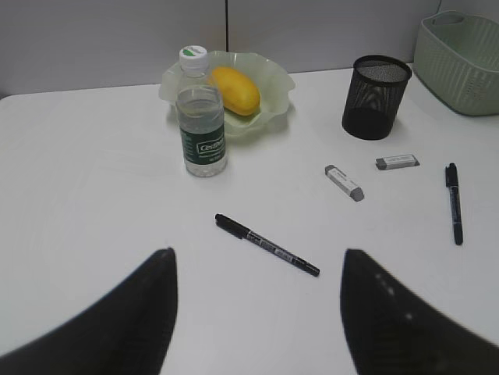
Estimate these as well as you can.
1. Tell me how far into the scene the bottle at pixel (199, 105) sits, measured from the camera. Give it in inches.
17.9 inches
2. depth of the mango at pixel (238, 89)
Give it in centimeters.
60.1 centimeters
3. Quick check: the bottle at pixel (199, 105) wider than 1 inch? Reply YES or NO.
YES
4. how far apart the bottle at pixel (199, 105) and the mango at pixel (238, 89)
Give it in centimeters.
16.0 centimeters
